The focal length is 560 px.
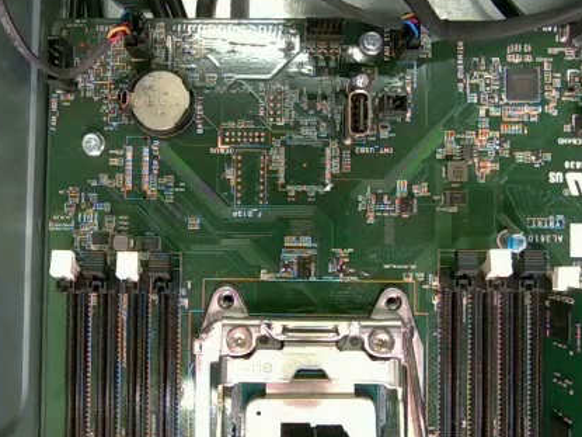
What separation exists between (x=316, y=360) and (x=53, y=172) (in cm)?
10.8

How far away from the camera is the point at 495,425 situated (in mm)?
185

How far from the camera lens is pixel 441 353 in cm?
18.6

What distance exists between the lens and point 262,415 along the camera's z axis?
176 millimetres

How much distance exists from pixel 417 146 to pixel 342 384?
0.270 feet

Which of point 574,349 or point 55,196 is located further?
point 55,196

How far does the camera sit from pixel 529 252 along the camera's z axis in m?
0.171

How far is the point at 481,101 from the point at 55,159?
0.147m

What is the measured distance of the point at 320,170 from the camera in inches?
7.43

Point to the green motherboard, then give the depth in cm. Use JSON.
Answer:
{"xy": [286, 169], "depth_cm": 18.9}

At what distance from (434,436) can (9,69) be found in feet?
0.586

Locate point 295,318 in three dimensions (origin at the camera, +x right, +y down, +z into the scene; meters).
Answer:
(0.001, 0.033, 0.183)

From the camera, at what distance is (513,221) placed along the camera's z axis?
0.624 ft

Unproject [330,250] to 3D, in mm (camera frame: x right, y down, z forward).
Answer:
(13, 11, 188)

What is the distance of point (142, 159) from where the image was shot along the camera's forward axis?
187 millimetres

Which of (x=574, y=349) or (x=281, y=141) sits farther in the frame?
(x=281, y=141)

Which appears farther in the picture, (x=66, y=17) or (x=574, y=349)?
(x=66, y=17)

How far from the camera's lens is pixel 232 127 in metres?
0.188
